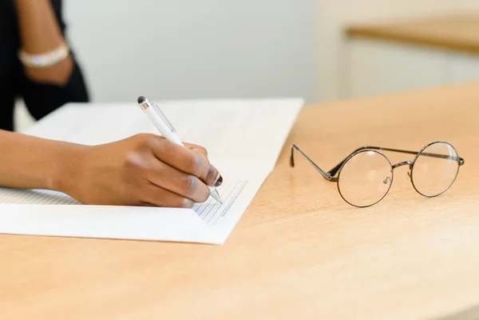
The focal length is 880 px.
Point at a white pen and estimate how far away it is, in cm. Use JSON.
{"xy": [167, 130], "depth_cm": 79.7}
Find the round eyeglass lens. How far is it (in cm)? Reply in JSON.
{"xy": [365, 178], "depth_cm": 81.2}
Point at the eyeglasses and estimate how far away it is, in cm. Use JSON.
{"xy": [379, 171], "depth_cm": 82.8}
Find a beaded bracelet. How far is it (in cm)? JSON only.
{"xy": [44, 58], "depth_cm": 132.1}
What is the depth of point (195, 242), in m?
0.740
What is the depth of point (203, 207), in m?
0.815
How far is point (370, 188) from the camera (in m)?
0.817
